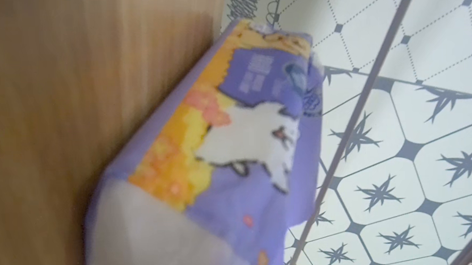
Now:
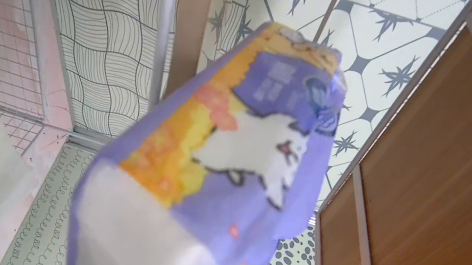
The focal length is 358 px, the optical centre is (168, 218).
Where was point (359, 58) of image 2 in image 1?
[408, 142]
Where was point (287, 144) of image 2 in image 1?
moved
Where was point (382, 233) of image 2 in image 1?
out of view
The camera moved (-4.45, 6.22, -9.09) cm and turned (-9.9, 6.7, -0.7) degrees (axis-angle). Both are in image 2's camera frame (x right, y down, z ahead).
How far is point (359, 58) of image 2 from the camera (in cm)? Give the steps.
Match in image 1: (408, 142)
Lens distortion: small, but non-square pixels can throw off triangulation
Depth by eye ≈ 48.0 cm
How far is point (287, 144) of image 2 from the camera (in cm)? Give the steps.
Match in image 1: it moved, so can't triangulate
Depth by eye ≈ 9.3 cm
